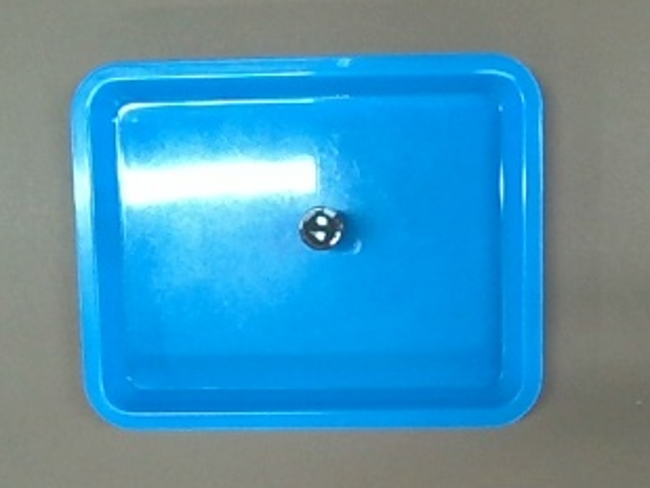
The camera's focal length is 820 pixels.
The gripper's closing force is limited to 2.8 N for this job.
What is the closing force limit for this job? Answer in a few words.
2.8 N

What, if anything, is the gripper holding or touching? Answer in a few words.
Nothing; no gripper is visible

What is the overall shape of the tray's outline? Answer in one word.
Rectangular

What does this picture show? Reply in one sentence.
A blue tray sits on a grey-brown surface with one small, round, dark object with light markings inside it.

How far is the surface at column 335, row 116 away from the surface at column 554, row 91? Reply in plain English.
16.1 cm

